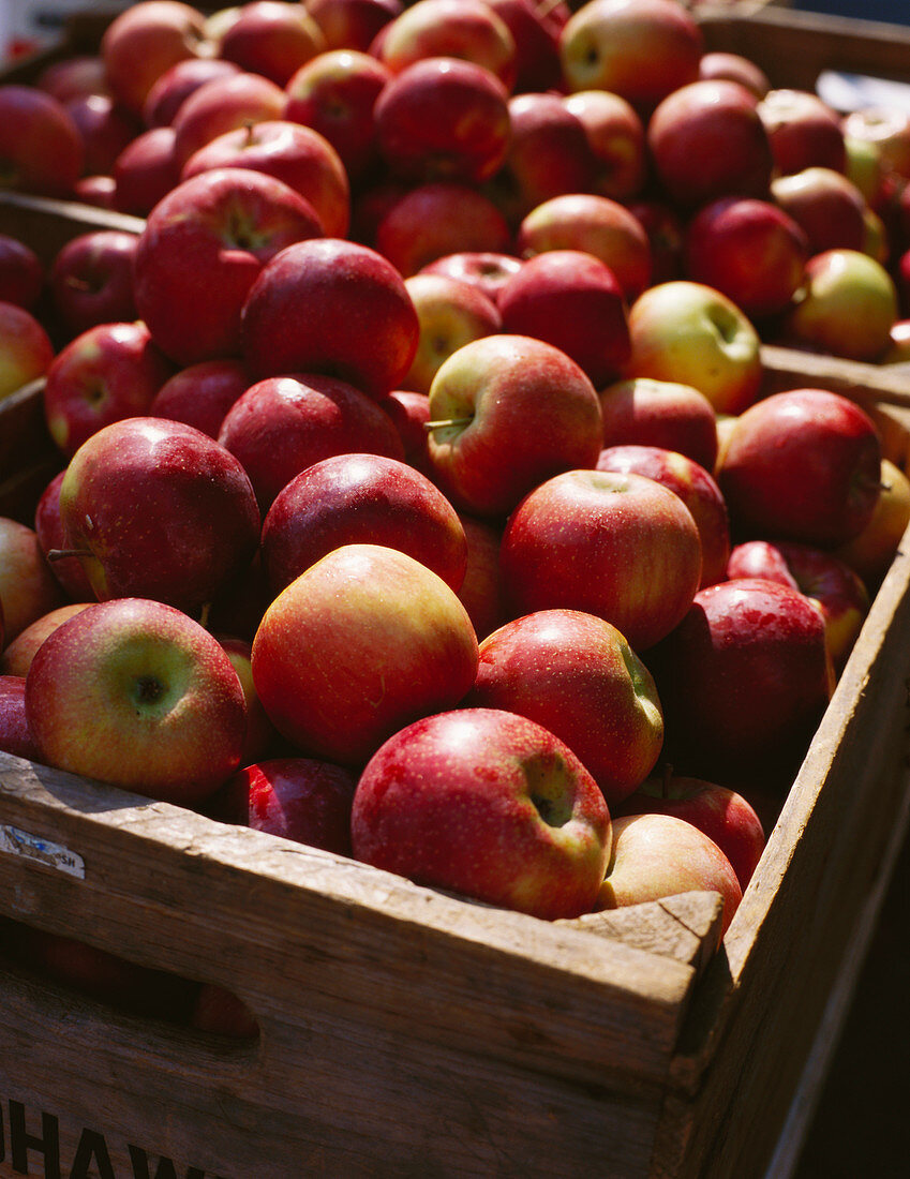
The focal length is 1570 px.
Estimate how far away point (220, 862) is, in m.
0.435
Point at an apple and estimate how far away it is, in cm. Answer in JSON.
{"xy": [486, 812], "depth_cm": 44.8}
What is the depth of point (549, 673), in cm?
51.6
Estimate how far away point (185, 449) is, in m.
0.541
